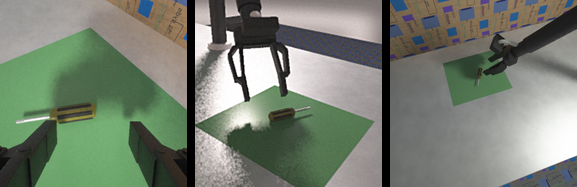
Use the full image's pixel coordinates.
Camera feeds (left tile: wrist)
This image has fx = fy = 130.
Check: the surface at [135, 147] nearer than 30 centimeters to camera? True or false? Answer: true
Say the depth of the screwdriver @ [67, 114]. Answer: about 15.3 centimeters
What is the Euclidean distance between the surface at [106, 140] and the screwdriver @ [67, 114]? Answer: about 5.6 centimeters
